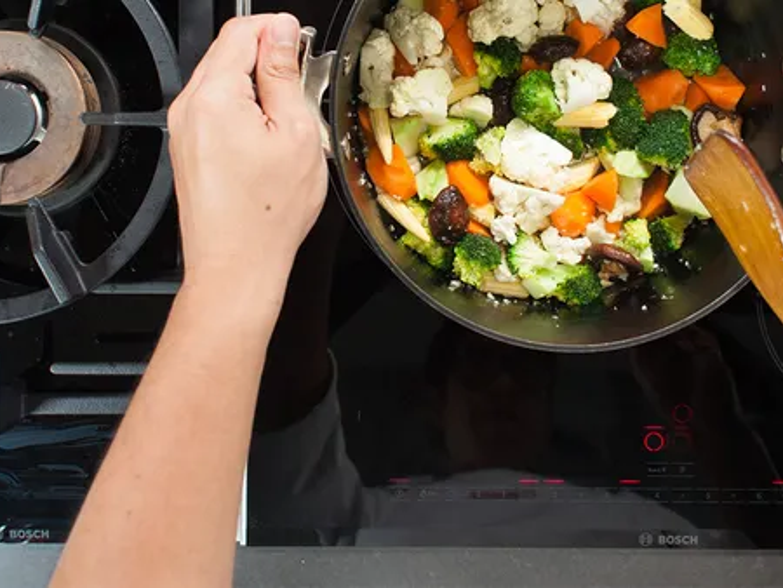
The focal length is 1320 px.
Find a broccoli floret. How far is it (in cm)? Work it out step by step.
Pixel: (566, 284)
Edges: (522, 282), (601, 286)
Apparent span = sqrt((601 - 522)**2 + (286 - 282)**2) = 79 px
True span ~ 4.8 cm
Distance = focal length * true span / apparent span = 1320 * 4.8 / 79 = 80.2 cm
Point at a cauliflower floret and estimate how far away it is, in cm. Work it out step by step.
Pixel: (376, 68)
Edges: (376, 106), (378, 28)
Apparent span = sqrt((378 - 376)**2 + (106 - 28)**2) = 78 px
True span ~ 4.6 cm
Distance = focal length * true span / apparent span = 1320 * 4.6 / 78 = 77.8 cm
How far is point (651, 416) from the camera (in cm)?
82.8
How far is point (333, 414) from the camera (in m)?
0.83
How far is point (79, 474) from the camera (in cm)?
81.6
